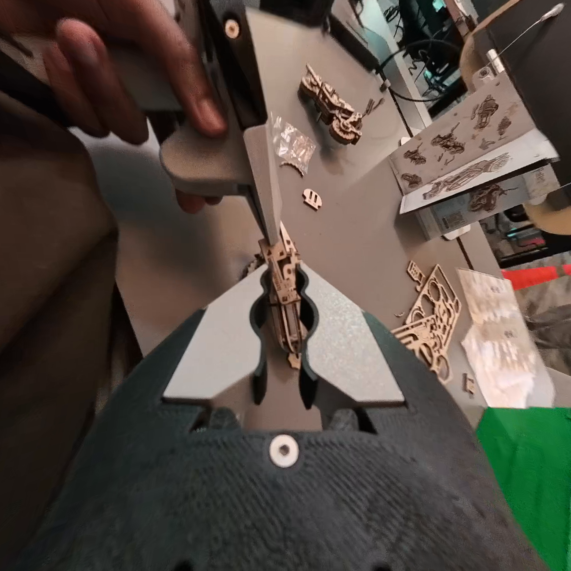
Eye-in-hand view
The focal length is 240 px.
lens-to-spot at pixel (153,337) distance: 0.164 m.
the spot at pixel (524,437) depth: 0.297 m.
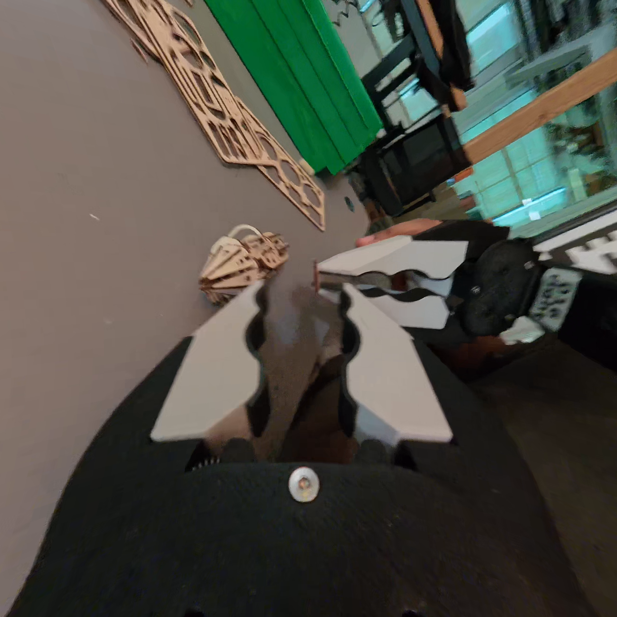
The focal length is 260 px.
lens-to-spot at pixel (460,249) distance: 0.173 m.
the spot at pixel (608,552) depth: 0.127 m.
